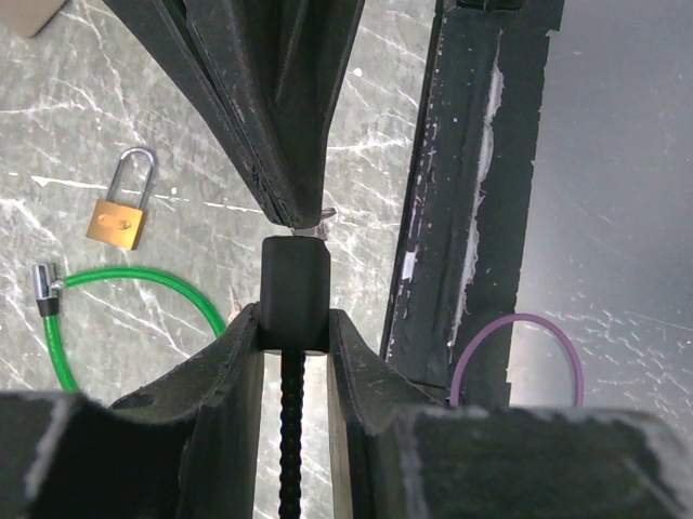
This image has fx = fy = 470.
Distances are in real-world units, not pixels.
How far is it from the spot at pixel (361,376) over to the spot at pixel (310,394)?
Looks like 0.416 m.
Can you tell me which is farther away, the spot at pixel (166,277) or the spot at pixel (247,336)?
The spot at pixel (166,277) sits farther back.
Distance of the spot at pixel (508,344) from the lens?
Approximately 0.480 m.
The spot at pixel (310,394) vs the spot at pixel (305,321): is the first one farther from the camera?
yes
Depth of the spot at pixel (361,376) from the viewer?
Its depth is about 0.090 m.
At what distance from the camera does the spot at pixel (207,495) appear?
Looks like 0.070 m.
